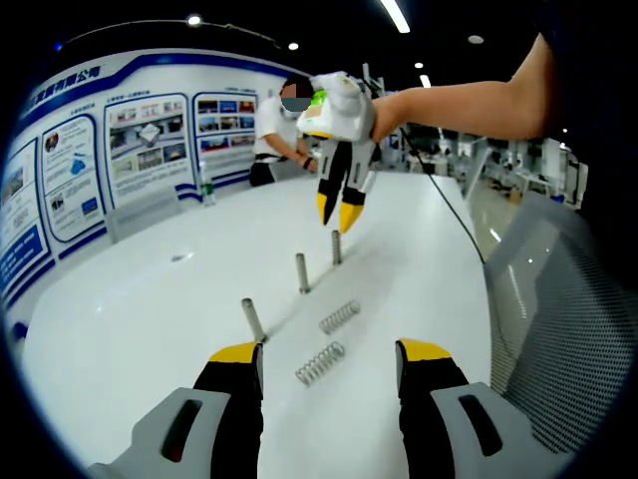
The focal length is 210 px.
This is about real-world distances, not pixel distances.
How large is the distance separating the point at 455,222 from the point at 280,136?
4.126ft

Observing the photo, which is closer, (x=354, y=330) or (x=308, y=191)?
(x=354, y=330)

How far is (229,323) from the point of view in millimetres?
232

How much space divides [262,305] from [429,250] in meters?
0.30

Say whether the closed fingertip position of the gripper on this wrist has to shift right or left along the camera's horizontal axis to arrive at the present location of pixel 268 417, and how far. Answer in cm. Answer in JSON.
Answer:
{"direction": "left", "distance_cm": 5.0}

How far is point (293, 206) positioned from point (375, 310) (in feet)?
1.83

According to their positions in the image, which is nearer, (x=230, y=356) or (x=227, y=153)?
(x=230, y=356)

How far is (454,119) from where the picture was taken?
213 millimetres

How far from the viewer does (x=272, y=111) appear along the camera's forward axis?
122.2cm

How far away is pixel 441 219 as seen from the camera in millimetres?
520

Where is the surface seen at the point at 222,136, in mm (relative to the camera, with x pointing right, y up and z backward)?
(-1125, 1201, -1916)

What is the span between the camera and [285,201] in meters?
0.81

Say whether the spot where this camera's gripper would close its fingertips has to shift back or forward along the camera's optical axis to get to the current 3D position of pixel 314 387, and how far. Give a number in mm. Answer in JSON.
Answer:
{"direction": "forward", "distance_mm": 41}

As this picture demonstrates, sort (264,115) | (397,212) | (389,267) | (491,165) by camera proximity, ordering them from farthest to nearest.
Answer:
(491,165), (264,115), (397,212), (389,267)

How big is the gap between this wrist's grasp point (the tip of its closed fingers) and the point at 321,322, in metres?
0.12

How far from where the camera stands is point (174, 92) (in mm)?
1256

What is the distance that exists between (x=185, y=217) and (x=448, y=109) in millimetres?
971

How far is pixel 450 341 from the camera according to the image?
7.13 inches

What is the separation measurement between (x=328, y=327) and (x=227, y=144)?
241.5 cm

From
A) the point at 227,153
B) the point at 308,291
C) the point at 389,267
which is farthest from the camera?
the point at 227,153

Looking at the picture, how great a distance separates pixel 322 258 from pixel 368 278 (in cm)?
9.7

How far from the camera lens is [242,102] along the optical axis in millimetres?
1958

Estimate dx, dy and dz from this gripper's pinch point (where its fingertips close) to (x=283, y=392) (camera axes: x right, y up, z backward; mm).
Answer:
(-40, -72, -36)

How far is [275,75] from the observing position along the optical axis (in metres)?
2.18

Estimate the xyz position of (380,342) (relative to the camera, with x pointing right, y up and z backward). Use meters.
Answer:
(0.057, -0.101, -0.198)

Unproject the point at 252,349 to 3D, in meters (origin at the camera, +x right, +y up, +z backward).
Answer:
(-0.036, -0.052, -0.092)

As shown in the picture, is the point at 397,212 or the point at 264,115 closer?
the point at 397,212
